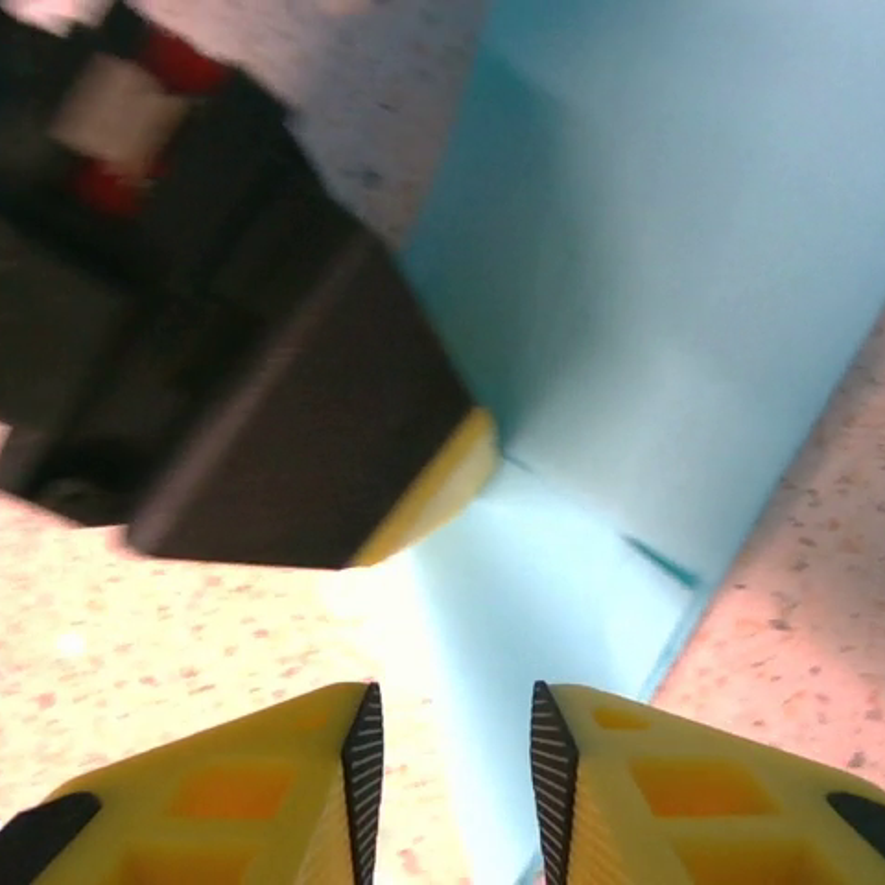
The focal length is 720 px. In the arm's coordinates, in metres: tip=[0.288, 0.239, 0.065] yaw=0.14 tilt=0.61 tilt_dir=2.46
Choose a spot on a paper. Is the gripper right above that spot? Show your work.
Paper: at (684, 279)
Going straight down, the gripper lands at: (587, 610)
Error right in the image ≈ 0.020 m
Error up in the image ≈ 0.066 m
Image right, in the arm's axes = (cos(yaw), sin(yaw)) = (cos(0.14), sin(0.14)) = (0.990, 0.140)
Image up, in the arm's axes = (-sin(yaw), cos(yaw)) = (-0.140, 0.990)
Move = error right × image right + error up × image up = 0.020 × (0.990, 0.140) + 0.066 × (-0.140, 0.990) = (0.011, 0.068) m
Target = tip + move = (0.288, 0.239) + (0.011, 0.068) = (0.299, 0.307) m
Length of the move = √(0.011² + 0.068²) = 0.069 m
Lined up (within 0.02 m)? 0.069 ≥ 0.02, so no
